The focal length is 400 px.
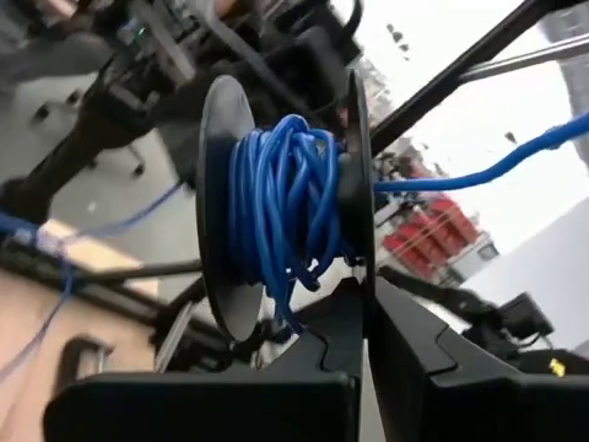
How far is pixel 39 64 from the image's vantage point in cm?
222.8

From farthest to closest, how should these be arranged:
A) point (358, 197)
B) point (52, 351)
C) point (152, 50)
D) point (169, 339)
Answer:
1. point (169, 339)
2. point (52, 351)
3. point (152, 50)
4. point (358, 197)

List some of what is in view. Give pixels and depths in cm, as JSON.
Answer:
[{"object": "black spool", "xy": [217, 203], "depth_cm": 11.2}]

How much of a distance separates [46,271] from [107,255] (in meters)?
0.157

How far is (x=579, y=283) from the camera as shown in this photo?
292.7 cm

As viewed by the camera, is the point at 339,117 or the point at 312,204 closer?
the point at 312,204

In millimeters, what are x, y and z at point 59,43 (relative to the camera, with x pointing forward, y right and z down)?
(2170, -1231, -933)

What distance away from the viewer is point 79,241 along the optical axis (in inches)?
33.92

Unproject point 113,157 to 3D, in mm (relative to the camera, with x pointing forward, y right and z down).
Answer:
(2685, -1180, -414)

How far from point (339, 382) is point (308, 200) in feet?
0.260

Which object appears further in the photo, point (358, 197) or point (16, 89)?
point (16, 89)

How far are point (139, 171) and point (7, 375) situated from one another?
237.2cm

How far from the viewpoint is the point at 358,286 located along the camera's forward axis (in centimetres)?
9.5

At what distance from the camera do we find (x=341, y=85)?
10.93 inches

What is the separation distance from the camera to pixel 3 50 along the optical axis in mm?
2159

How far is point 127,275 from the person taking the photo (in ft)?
2.649

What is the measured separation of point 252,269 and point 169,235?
2568 mm

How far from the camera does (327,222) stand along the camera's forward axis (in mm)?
110
